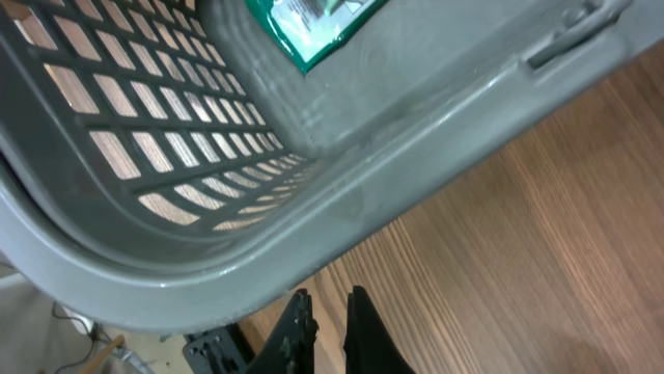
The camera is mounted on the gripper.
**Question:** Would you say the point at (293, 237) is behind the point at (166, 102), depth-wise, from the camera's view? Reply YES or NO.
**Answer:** NO

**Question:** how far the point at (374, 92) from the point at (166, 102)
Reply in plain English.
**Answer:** In the real scene, the point at (374, 92) and the point at (166, 102) are separated by 7.5 inches, point to point.

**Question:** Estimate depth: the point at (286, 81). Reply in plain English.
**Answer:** The point at (286, 81) has a depth from the camera of 13.5 inches.

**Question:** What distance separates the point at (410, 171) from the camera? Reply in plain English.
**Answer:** The range from the camera to the point at (410, 171) is 3.4 inches.

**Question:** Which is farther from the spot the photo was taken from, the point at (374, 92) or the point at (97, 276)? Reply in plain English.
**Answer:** Looking at the point at (374, 92) and the point at (97, 276), the one further back is the point at (374, 92).

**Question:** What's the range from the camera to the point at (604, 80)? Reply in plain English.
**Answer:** From the lens, the point at (604, 80) is about 12.6 inches away.

